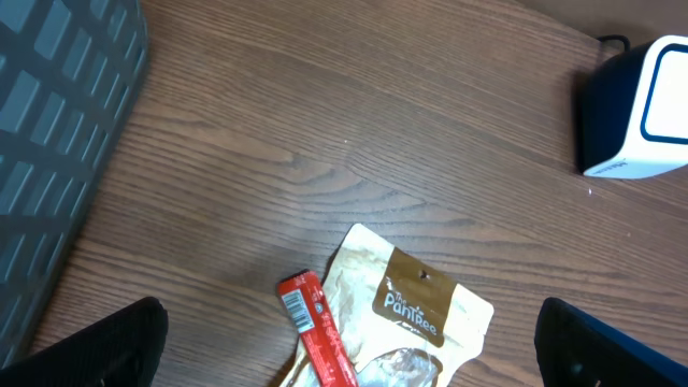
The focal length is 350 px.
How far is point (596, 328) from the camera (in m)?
0.072
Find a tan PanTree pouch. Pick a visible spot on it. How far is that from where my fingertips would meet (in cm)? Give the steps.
Where the fingertips would meet: at (342, 318), depth ≈ 9.5 cm
Tan PanTree pouch: at (412, 318), depth ≈ 28.9 cm
Ahead = object depth − fingertip depth = 28.9 − 9.5 = 19.4 cm
Right of the fingertips ≈ 5.6 cm
Down from the fingertips ≈ 6.9 cm
Straight-line distance = √(ahead² + right² + down²) = √(19.4² + 5.6² + 6.9²) = 21.3 cm
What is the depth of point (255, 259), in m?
0.293
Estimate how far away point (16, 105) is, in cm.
14.9
